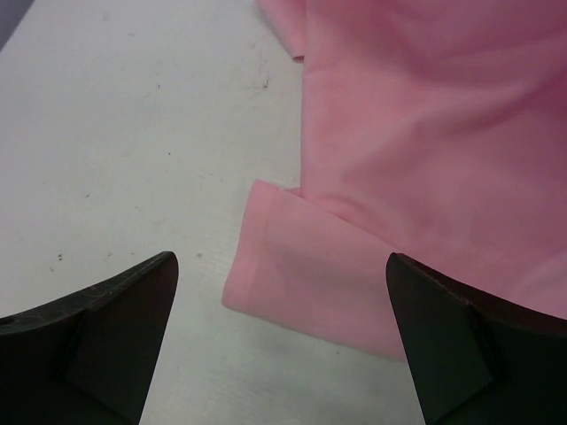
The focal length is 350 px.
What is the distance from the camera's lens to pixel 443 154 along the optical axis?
0.237 m

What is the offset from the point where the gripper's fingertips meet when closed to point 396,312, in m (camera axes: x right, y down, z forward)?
(0.047, 0.020, -0.014)

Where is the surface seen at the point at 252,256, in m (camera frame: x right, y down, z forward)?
(-0.020, 0.031, 0.239)

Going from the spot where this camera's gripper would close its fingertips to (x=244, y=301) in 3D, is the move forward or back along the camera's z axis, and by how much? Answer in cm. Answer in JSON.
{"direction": "forward", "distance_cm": 8.1}

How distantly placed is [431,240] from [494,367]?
0.159m

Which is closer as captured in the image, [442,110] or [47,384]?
[47,384]

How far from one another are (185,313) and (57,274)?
11.1 cm

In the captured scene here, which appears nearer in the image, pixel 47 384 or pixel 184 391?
pixel 47 384

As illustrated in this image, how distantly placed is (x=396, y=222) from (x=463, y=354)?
0.494ft

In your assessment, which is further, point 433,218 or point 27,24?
point 27,24

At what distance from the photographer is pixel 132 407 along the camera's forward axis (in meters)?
0.107

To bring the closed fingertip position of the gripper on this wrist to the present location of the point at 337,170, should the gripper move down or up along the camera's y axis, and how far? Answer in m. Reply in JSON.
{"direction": "up", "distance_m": 0.048}

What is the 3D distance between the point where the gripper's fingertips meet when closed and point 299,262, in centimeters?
8.5

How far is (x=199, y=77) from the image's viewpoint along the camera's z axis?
29.7cm

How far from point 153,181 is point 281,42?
158 mm

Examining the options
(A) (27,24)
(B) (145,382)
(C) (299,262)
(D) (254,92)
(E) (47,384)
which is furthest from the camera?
(A) (27,24)

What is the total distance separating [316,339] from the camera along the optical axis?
0.216 m

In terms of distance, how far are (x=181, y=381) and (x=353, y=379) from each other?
4.30 inches

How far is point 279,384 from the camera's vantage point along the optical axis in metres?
0.212

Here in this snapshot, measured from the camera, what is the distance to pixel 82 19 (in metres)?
0.347

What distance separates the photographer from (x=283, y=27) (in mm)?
296

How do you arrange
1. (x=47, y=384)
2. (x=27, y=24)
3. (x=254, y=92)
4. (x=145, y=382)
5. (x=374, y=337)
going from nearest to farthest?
1. (x=47, y=384)
2. (x=145, y=382)
3. (x=374, y=337)
4. (x=254, y=92)
5. (x=27, y=24)

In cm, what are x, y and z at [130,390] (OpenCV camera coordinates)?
(-4.6, 5.5, 10.5)

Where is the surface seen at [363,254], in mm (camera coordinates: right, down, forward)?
(53, 28, 226)

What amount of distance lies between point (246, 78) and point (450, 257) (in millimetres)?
206

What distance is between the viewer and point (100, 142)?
0.294 m

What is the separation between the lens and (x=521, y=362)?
6.3 cm
